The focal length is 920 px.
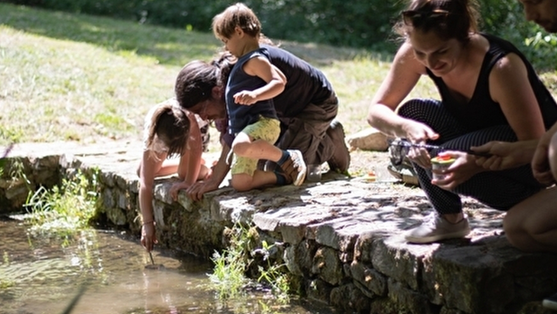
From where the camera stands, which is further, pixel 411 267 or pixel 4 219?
pixel 4 219

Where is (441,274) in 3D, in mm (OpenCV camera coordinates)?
(596, 428, 3392)

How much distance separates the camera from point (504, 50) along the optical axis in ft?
10.9

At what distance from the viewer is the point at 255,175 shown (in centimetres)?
501

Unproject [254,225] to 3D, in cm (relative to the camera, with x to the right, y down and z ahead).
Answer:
(-12, 34, 461)

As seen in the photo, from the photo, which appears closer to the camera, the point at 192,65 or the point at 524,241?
the point at 524,241

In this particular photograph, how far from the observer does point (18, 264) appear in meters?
5.13

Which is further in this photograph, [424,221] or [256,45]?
[256,45]

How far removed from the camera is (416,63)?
11.9ft

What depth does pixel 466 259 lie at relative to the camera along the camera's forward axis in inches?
131

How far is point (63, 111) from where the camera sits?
323 inches

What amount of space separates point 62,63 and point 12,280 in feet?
17.4

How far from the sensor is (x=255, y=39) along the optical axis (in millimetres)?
4902

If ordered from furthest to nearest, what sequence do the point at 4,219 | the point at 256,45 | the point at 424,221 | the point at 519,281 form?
the point at 4,219 → the point at 256,45 → the point at 424,221 → the point at 519,281

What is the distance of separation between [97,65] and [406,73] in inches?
264

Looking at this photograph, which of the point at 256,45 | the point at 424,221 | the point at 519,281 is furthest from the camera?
the point at 256,45

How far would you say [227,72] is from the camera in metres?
5.00

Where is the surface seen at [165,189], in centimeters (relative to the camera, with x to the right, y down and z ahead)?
(-67, 19, 546)

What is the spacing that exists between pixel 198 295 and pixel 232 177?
35.6 inches

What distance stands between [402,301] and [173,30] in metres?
10.8

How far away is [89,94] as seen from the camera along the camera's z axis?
878 centimetres

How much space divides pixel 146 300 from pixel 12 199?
2824mm

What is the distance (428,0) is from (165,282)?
213 cm
